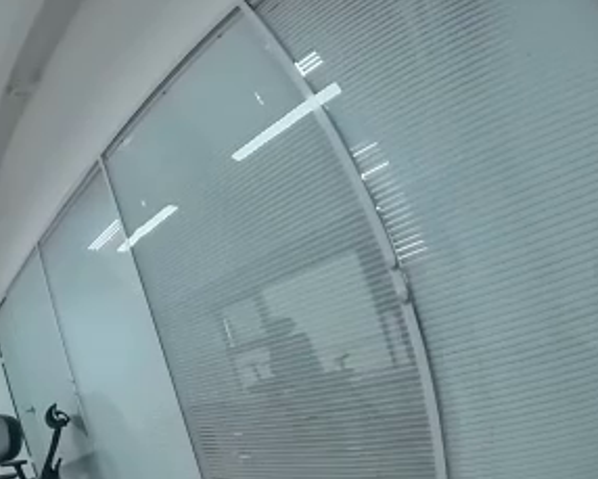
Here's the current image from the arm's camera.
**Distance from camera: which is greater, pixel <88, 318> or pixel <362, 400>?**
Pixel <88, 318>.

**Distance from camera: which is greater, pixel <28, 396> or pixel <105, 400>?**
Pixel <28, 396>.

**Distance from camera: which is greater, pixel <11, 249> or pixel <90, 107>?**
Pixel <11, 249>.

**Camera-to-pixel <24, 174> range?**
About 2.18 meters.

